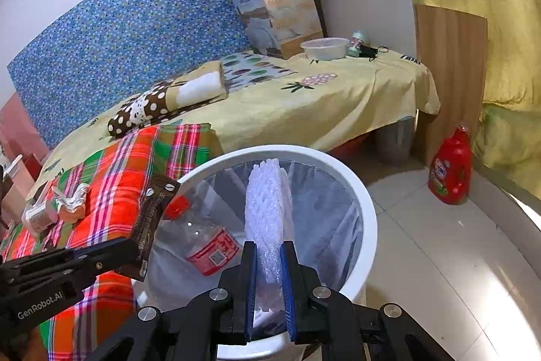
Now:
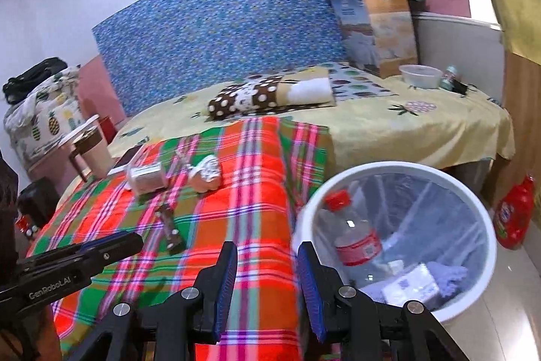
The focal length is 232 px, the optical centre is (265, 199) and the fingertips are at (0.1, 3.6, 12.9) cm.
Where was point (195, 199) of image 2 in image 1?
[70, 230]
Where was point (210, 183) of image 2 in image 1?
[75, 213]
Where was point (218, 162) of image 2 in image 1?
[86, 189]
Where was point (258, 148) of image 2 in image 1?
[123, 165]
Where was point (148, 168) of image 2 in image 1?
[37, 208]
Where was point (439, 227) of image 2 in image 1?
[319, 212]
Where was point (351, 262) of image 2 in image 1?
[206, 271]
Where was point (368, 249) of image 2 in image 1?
[215, 256]
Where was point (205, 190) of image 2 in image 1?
[76, 220]
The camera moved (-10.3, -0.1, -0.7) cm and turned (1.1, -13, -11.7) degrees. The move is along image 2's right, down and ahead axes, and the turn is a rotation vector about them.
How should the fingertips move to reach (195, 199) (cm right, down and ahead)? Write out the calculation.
Same point in image 1: (70, 230)
Lens distortion: too large to triangulate
Depth: about 25.1 cm
Right of the camera: about -7.8 cm
Down from the camera: about 0.0 cm
Offset = (right, down, depth) - fingertips = (-7.8, 0.0, 25.1) - (0.1, 3.6, 12.9) = (-7.9, -3.6, 12.2) cm
Is that point where the fingertips would close? no
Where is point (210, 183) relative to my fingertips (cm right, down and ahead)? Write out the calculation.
Same point in image 1: (75, 213)
Lens distortion: too large to triangulate
Depth: about 24.7 cm
Right of the camera = (x - centre x) * depth / focal length = (210 - 265) * 24.7 / 232 = -5.9 cm
Down from the camera = (y - centre y) * depth / focal length = (183 - 199) * 24.7 / 232 = -1.7 cm
Offset = (right, down, depth) - fingertips = (-5.9, -1.7, 24.7) - (0.1, 3.6, 12.9) = (-6.0, -5.3, 11.8) cm
Is that point where the fingertips would close? no
